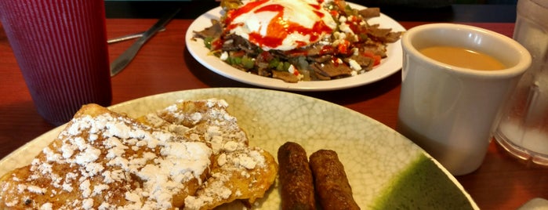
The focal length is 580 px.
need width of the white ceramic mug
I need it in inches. Just about 3.8 in.
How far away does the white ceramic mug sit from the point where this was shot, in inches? Close to 15.1 in.
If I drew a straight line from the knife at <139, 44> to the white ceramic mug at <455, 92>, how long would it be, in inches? 13.0 in
